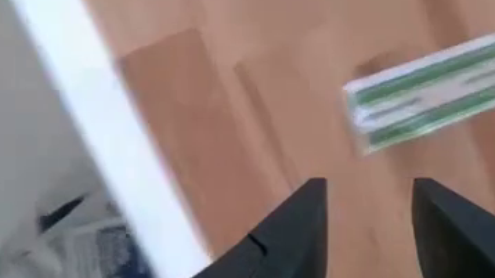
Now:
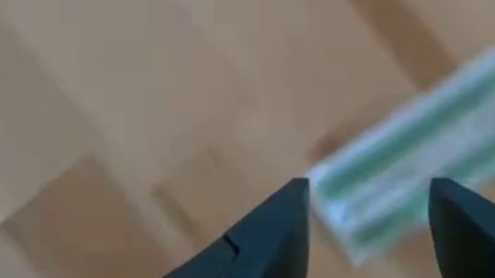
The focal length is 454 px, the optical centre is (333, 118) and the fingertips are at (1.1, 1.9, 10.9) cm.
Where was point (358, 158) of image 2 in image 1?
[384, 84]
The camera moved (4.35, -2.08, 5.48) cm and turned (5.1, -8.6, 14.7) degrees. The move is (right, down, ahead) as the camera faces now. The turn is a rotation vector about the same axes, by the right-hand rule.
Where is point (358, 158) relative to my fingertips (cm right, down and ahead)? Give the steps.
Same point in image 1: (384, 84)
Lens distortion: small
Corrected for the turn = (384, 84) rotated by (-5.1, 8.6, -14.7) degrees = (448, 103)
Parallax in x = 448 - 358 = 90 px
Pixels from centre = 448 - 333 = 115 px
Depth = (focal length * move right - pixels from centre * move ahead) / parallax = (454 * 4.35 - 115 * 5.48) / 90 = (1974.9 - 630.2) / 90 = 1344.7 / 90 = 14.9 cm
Right of the camera = (x - centre x) * depth / focal length = (358 - 333) * 14.9 / 454 = 0.8 cm
Down from the camera = (y - centre y) * depth / focal length = (158 - 118) * 14.9 / 454 = 1.3 cm
Offset = (right, down, depth) - fingertips = (0.8, 1.3, 14.9) - (1.1, 1.9, 10.9) = (-0.3, -0.6, 4.0) cm
Between the fingers? no
